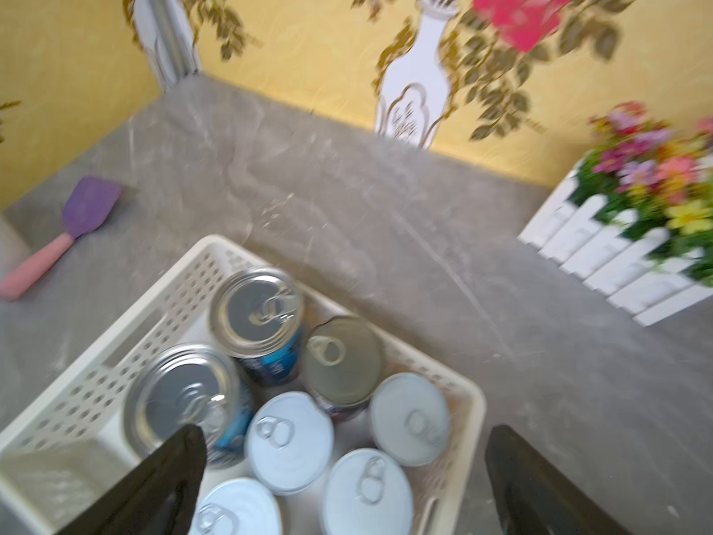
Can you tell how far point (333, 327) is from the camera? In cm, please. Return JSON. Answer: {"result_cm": 27.0}
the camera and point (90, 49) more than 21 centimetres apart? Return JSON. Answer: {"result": true}
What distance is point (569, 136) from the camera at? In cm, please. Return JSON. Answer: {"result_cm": 53.4}
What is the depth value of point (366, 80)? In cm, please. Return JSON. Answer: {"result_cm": 57.9}
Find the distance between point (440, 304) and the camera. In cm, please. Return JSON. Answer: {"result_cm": 42.6}
